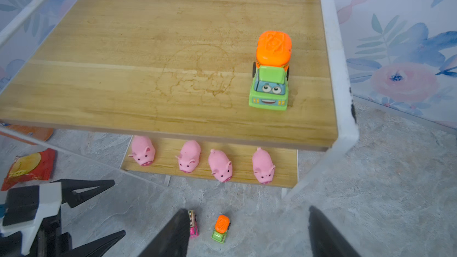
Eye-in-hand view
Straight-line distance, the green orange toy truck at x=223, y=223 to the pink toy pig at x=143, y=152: 21.1 centimetres.
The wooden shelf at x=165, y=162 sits 30.6 centimetres from the camera.
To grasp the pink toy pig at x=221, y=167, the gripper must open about 3.1 centimetres.
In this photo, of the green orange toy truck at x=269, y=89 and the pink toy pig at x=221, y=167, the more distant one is the pink toy pig.
